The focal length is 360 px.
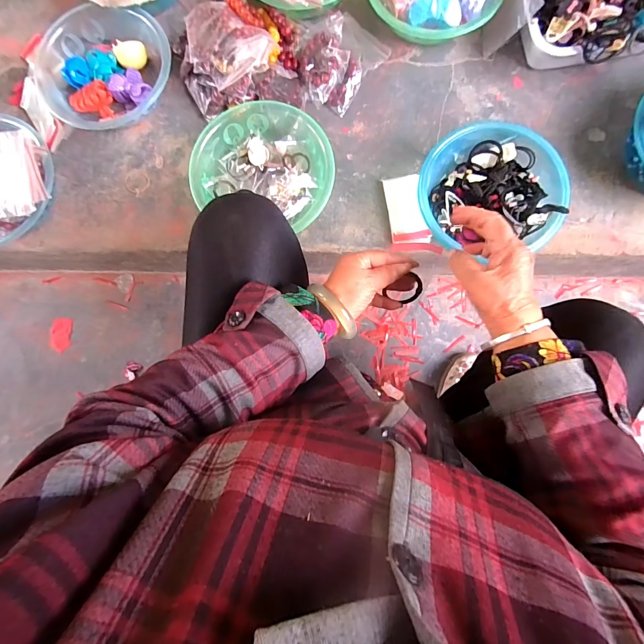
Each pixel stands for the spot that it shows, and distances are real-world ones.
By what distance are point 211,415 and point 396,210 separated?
489mm

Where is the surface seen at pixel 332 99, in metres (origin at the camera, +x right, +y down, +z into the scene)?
(0.019, -0.409, 0.641)

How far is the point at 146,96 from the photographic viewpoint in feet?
2.000

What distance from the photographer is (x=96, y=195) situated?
65.1 cm

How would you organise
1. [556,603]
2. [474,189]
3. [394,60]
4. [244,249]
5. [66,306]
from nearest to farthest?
1. [556,603]
2. [244,249]
3. [474,189]
4. [394,60]
5. [66,306]

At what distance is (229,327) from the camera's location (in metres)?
0.358

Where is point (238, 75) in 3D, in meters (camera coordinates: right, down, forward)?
(-0.142, -0.420, 0.588)

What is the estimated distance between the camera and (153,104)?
616mm

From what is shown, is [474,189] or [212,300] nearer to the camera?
[212,300]

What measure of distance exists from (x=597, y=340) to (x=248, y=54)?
0.617 m

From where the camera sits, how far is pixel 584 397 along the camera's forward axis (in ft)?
1.011

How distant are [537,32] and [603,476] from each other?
0.687m

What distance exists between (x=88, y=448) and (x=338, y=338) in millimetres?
627

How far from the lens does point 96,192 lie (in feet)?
2.139

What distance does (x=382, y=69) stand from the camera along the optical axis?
65.4 centimetres

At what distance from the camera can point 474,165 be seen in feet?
2.022

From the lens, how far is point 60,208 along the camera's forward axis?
0.648 m

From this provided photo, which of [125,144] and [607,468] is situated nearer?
[607,468]

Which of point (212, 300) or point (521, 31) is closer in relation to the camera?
point (212, 300)

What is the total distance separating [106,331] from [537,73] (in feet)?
3.421

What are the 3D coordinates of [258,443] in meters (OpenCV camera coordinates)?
(-0.042, 0.078, 0.235)

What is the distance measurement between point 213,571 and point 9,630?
0.238 feet

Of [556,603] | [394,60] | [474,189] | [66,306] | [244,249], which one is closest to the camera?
[556,603]
